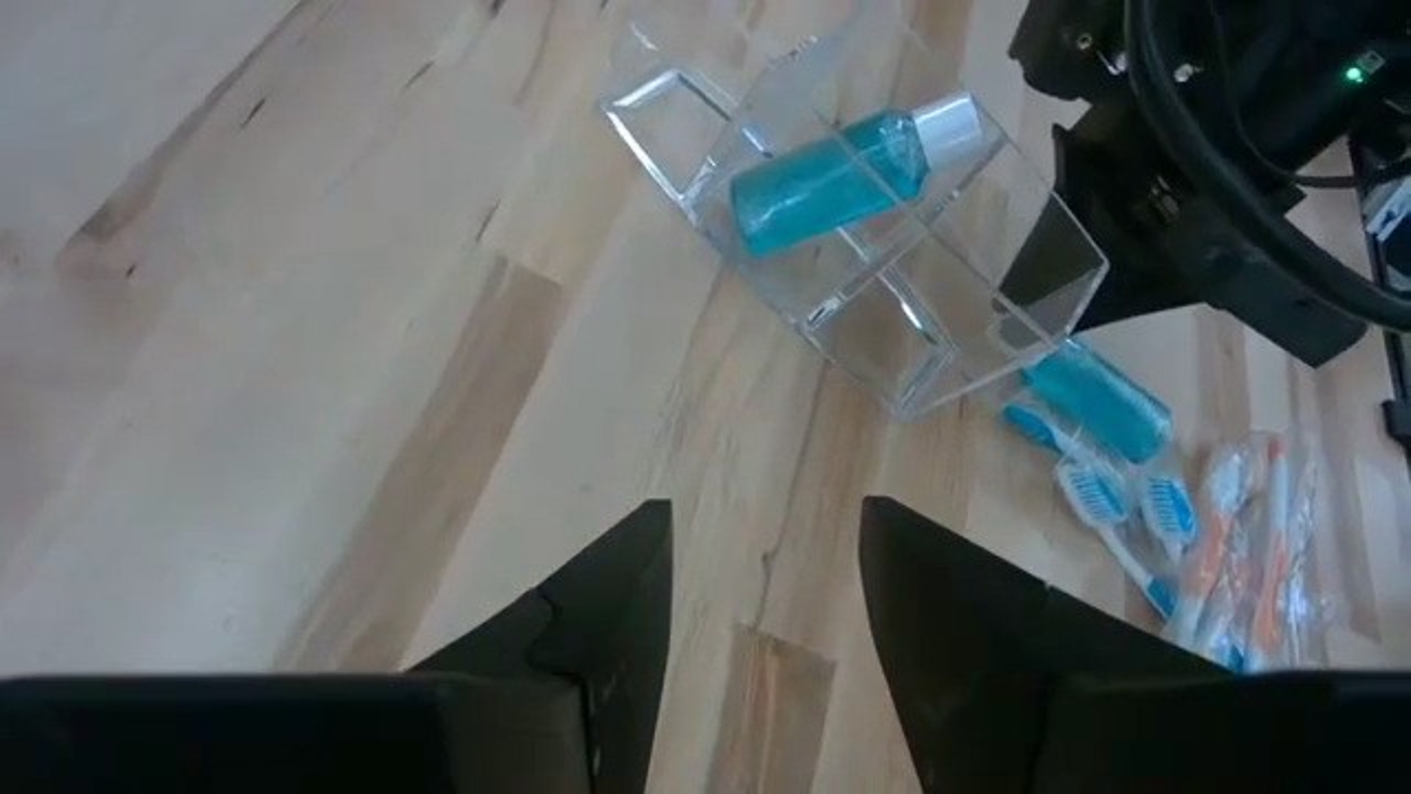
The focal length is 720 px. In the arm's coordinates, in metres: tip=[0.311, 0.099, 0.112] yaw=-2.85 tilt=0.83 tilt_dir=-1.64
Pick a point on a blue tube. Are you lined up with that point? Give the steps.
Blue tube: at (838, 173)
Where the gripper would land if lowered vertically: (598, 624)
Error right in the image ≈ 0.061 m
Error up in the image ≈ 0.145 m
Image right, in the arm's axes = (cos(yaw), sin(yaw)) = (cos(-2.85), sin(-2.85)) = (-0.958, -0.287)
Image up, in the arm's axes = (-sin(yaw), cos(yaw)) = (0.287, -0.958)
Move = error right × image right + error up × image up = 0.061 × (-0.958, -0.287) + 0.145 × (0.287, -0.958) = (-0.017, -0.156) m
Goal = tip + move = (0.311, 0.099) + (-0.017, -0.156) = (0.294, -0.057) m
Distance to move = √((-0.017)² + (-0.156)²) = 0.157 m
Lined up (within 0.02 m)? 0.157 ≥ 0.02, so no
